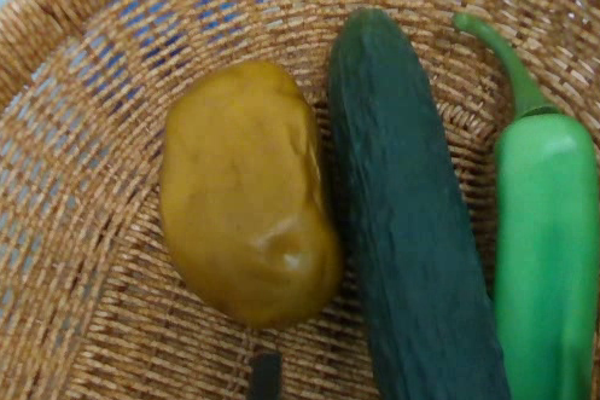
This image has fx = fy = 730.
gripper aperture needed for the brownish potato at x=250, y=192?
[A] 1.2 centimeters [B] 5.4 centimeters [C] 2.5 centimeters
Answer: B
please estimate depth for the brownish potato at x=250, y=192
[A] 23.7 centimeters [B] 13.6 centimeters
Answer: A
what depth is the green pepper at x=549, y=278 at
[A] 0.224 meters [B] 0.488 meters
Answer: A
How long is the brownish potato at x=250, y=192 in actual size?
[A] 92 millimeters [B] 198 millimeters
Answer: A
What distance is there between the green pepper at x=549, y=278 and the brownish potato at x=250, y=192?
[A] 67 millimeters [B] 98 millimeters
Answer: B
